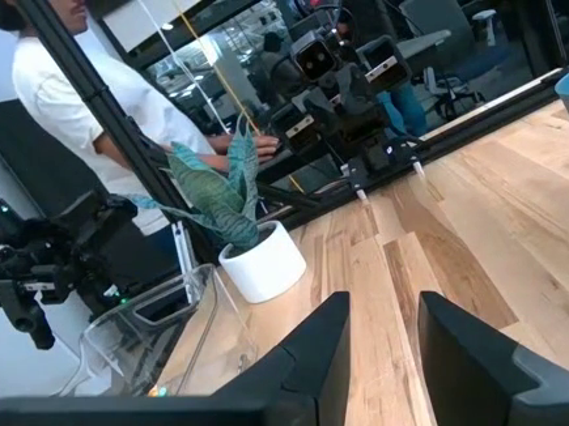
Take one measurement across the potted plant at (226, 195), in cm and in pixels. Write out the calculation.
Real span: about 23.5 cm
Edges: (173, 146), (306, 269)
Span in the image = sqrt((306 - 173)^2 + (269 - 146)^2) = 181 px
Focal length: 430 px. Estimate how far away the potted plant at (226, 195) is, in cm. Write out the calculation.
Distance = focal length * real span / span in the image = 430 * 23.5 / 181 = 55.8 cm
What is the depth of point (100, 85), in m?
0.69
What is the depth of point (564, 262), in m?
0.36
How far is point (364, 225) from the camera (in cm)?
63.8
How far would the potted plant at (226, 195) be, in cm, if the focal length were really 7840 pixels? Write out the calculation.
Distance = focal length * real span / span in the image = 7840 * 23.5 / 181 = 1017.9 cm
